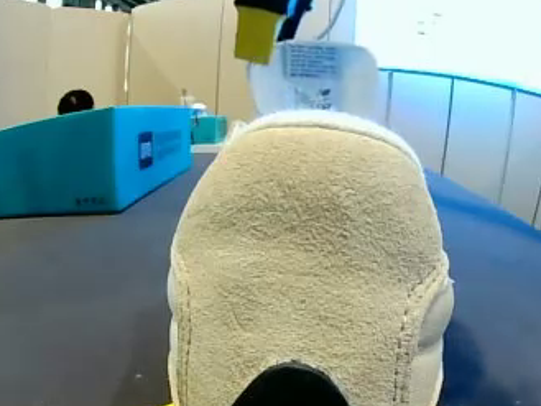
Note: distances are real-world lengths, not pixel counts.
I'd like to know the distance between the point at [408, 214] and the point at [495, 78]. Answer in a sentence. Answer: The estimated distance from the point at [495, 78] to the point at [408, 214] is 1.76 m.
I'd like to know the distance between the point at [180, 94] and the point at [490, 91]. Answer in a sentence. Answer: The estimated distance from the point at [490, 91] to the point at [180, 94] is 2.18 m.
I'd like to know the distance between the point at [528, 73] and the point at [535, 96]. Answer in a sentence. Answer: The estimated distance from the point at [535, 96] to the point at [528, 73] is 0.12 m.
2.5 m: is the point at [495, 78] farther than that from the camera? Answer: nope
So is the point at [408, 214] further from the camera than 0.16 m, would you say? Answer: nope
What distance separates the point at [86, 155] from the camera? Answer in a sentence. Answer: By my estimate, the point at [86, 155] is 0.41 m from the camera.
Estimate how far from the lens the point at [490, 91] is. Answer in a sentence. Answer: The point at [490, 91] is at a depth of 1.79 m.
